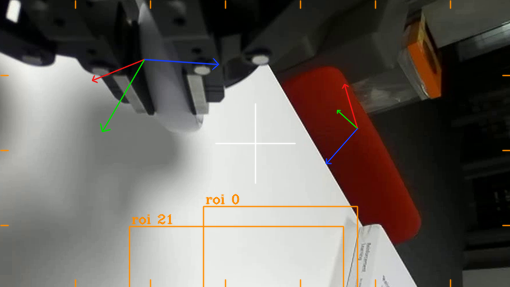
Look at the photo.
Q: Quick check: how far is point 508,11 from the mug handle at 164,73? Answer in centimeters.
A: Roughly 252.2 cm.
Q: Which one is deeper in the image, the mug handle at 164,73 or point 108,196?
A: Point 108,196.
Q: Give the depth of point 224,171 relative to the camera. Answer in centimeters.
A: Roughly 44.7 cm.
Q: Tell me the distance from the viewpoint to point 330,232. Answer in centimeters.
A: Roughly 60.5 cm.
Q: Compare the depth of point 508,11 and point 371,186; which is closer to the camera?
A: Point 371,186.
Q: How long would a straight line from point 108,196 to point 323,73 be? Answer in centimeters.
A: Roughly 50.0 cm.
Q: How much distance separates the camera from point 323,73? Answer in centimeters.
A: Roughly 72.6 cm.
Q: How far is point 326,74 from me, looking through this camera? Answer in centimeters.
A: Roughly 72.7 cm.
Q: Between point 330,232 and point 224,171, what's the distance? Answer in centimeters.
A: Roughly 24.0 cm.
